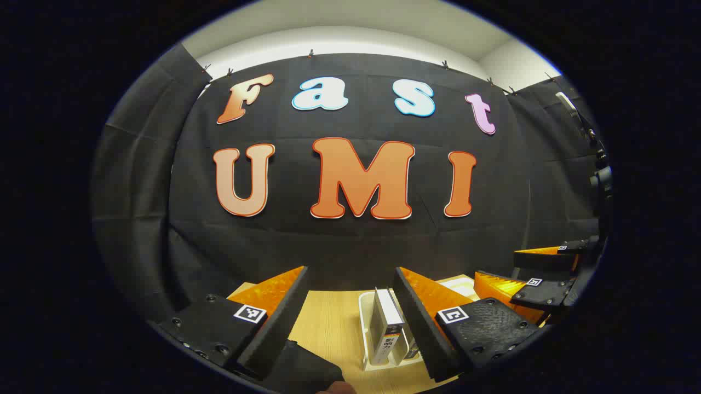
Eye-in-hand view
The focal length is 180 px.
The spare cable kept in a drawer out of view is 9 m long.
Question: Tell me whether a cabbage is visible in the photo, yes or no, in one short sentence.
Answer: No, there is no cabbage visible in the photo.

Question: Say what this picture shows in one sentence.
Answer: A fisheye view shows black and orange gripper fingers over a light wood-like surface with a white bin, in front of a black curtain bearing large letters that spell "Fast UMI".

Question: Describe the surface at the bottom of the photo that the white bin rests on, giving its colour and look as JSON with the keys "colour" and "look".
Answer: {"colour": "light tan", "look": "wood-like"}

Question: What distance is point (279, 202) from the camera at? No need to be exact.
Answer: The camera's distance to point (279, 202) comes out to 23 inches.

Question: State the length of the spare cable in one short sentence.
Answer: The spare cable is 9 m long.

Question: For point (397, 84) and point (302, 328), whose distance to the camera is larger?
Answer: In terms of distance to the camera, between point (397, 84) and point (302, 328) the larger belongs to point (397, 84).

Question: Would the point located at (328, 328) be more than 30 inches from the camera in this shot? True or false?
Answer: False.

